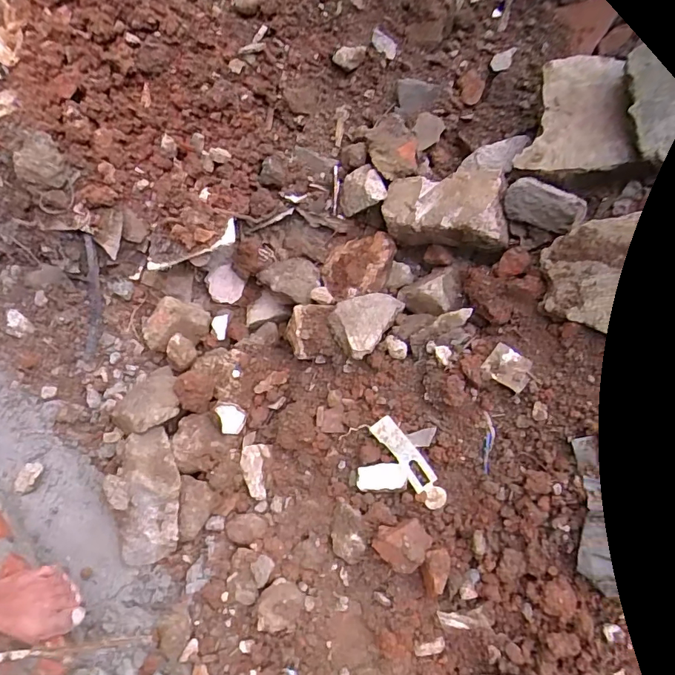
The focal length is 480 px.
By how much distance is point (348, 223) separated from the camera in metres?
0.934

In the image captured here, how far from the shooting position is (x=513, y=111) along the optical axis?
32.10 inches

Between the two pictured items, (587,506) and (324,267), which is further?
(324,267)

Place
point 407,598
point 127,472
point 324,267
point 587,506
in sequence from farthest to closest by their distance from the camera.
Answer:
point 324,267, point 127,472, point 407,598, point 587,506

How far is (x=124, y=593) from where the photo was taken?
77.9cm

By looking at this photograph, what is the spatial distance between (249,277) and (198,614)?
60.8cm

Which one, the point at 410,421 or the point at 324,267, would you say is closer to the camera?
the point at 410,421

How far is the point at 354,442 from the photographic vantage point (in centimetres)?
77.5

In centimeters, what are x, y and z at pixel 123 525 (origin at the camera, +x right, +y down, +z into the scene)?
(-35.3, 31.0, 78.4)

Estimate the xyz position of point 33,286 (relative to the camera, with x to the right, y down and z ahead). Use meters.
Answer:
(-0.651, -0.109, 1.017)

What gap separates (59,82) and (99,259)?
337 mm

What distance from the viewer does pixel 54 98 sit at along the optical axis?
90.1 centimetres

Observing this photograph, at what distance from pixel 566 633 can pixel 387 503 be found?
28.0cm

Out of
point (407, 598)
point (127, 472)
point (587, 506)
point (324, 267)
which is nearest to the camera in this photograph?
point (587, 506)

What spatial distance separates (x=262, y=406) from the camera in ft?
2.929

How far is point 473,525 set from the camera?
0.715 m

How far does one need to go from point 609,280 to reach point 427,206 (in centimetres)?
30.2

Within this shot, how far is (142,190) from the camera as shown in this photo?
944 millimetres

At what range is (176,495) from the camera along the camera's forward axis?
31.77 inches

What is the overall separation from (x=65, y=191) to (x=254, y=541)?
2.434 feet

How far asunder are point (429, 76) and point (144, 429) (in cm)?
80.8

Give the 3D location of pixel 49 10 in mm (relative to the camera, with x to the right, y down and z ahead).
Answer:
(-564, -640, 931)
